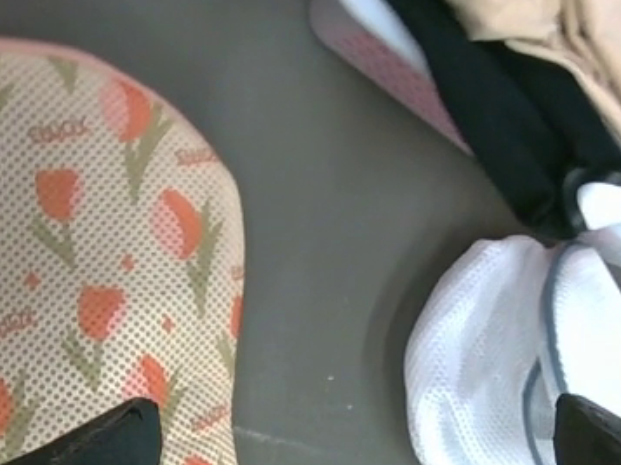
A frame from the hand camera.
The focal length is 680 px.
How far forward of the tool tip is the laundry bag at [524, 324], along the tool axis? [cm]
Something like 16.3 cm.
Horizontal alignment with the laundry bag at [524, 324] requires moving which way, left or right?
From what I can see, right.
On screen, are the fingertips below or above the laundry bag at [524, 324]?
In the picture, the fingertips are below the laundry bag at [524, 324].
